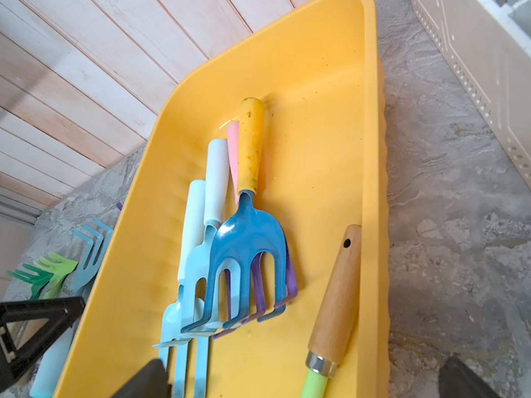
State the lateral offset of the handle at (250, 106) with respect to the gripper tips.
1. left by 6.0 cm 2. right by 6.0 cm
1.
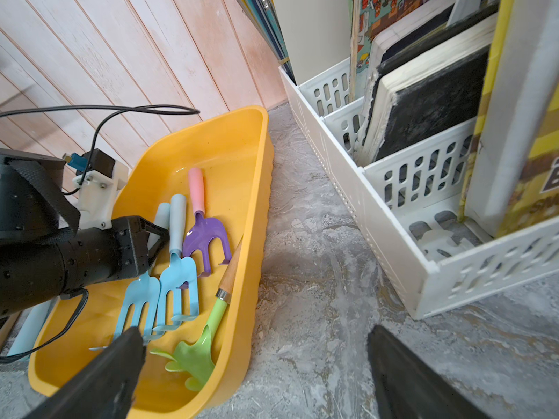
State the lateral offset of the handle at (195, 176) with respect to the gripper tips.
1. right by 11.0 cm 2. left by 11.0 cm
2.
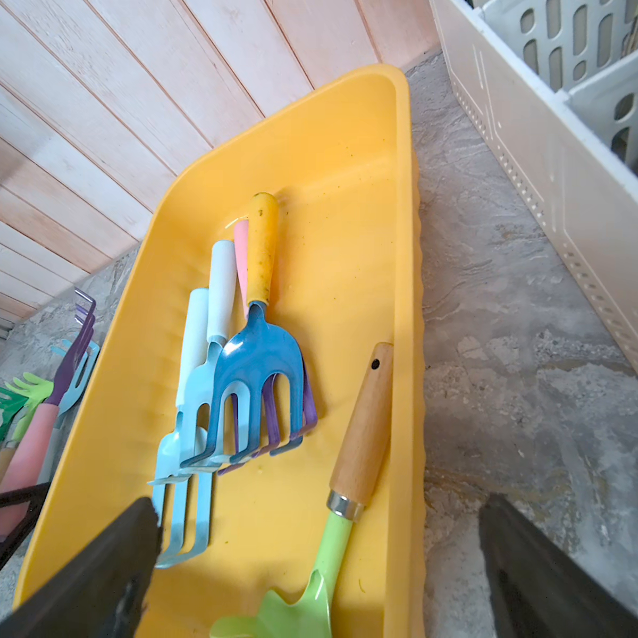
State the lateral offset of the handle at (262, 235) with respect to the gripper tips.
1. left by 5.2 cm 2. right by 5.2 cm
1.
